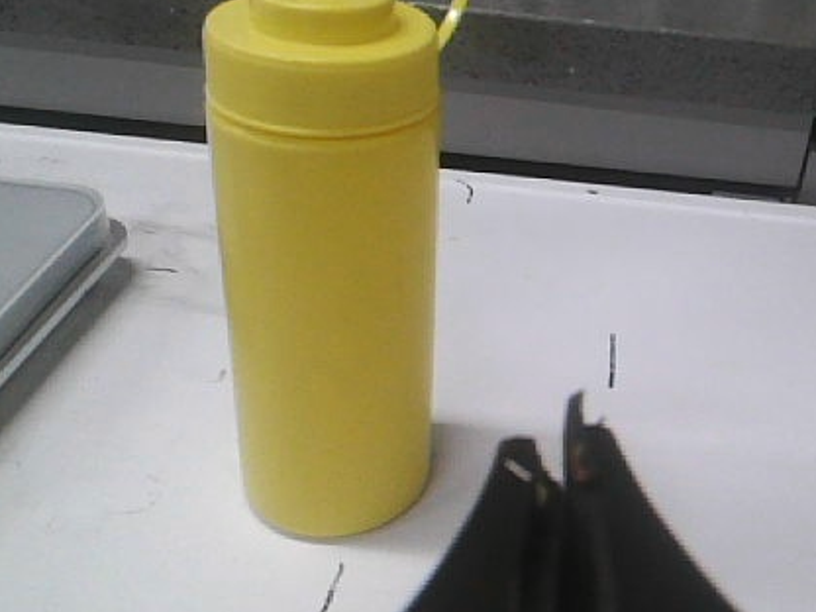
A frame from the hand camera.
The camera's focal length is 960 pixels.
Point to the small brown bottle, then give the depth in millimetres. No small brown bottle in view.
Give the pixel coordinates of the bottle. (322, 257)
